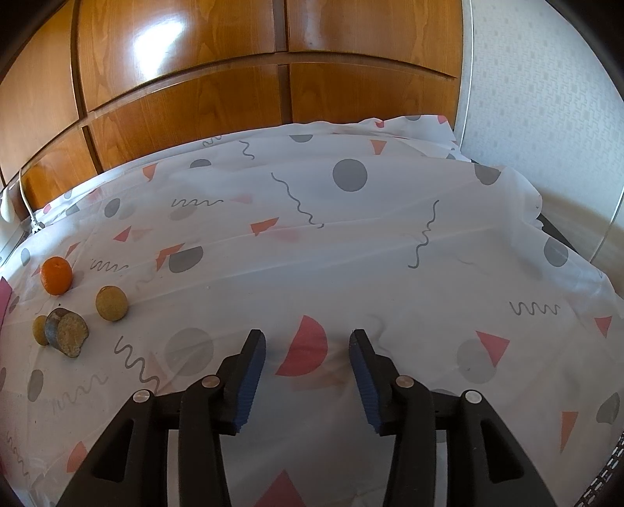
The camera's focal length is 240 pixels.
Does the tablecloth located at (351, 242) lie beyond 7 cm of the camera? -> Yes.
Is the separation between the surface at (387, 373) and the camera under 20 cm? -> Yes.
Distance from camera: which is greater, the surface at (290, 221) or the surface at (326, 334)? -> surface at (290, 221)
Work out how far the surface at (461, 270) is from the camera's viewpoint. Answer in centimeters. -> 14.8
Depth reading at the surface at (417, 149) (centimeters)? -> 27.3
